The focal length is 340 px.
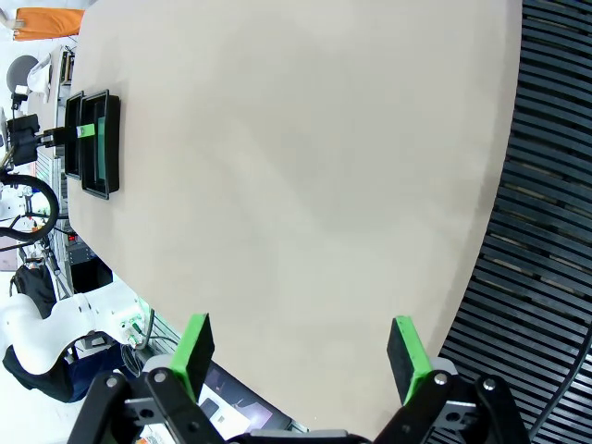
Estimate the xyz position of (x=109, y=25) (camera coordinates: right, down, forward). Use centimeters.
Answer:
(-37.1, -41.1, 49.5)

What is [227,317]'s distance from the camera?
1.279 feet

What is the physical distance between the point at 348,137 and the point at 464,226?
113mm

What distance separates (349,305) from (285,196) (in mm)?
114

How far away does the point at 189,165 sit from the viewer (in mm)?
385

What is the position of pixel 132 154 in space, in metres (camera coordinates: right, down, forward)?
(-0.258, -0.121, 0.473)

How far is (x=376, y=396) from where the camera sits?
0.911 feet

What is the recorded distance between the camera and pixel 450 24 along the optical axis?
0.185 metres

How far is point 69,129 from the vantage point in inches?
19.13

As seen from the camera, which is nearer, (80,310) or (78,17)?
(80,310)

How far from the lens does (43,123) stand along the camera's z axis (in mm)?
1429

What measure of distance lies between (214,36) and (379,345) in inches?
14.41

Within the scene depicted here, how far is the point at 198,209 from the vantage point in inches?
15.18

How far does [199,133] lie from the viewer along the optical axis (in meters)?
0.364

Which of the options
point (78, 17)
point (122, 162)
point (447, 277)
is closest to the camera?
point (447, 277)

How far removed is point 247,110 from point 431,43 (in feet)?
0.611

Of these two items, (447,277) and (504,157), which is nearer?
(504,157)

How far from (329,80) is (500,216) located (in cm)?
17.0

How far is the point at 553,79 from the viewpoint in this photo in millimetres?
138

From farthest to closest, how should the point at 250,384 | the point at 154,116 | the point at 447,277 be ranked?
the point at 154,116
the point at 250,384
the point at 447,277

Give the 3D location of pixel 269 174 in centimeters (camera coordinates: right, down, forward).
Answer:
(-2.4, -5.4, 30.9)

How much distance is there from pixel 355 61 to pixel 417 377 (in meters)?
0.229
